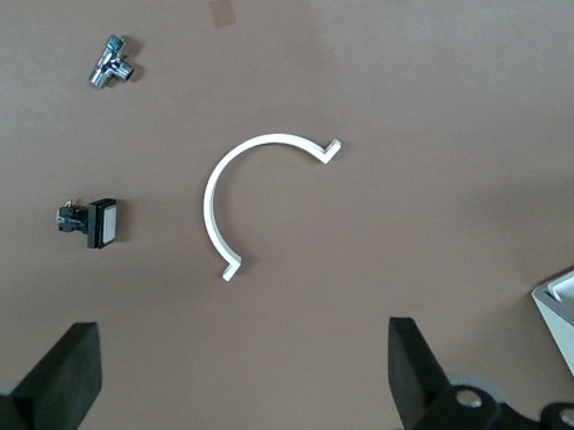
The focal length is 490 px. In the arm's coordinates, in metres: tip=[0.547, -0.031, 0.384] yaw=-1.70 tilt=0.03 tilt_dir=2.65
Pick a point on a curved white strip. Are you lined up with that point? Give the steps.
Curved white strip: at (271, 139)
Where the gripper would land: (272, 161)
Gap right in the image ≈ 0.001 m
Gap up in the image ≈ 0.026 m
Image right, in the arm's axes = (cos(yaw), sin(yaw)) = (cos(-1.70), sin(-1.70)) = (-0.129, -0.992)
Image up, in the arm's axes = (-sin(yaw), cos(yaw)) = (0.992, -0.129)
Move = gap right × image right + gap up × image up = 0.001 × (-0.129, -0.992) + 0.026 × (0.992, -0.129) = (0.026, -0.004) m
Goal = tip + move = (0.547, -0.031) + (0.026, -0.004) = (0.573, -0.035) m
Distance to move = √(0.026² + (-0.004)²) = 0.026 m
Lined up (within 0.02 m)? 0.026 ≥ 0.02, so no
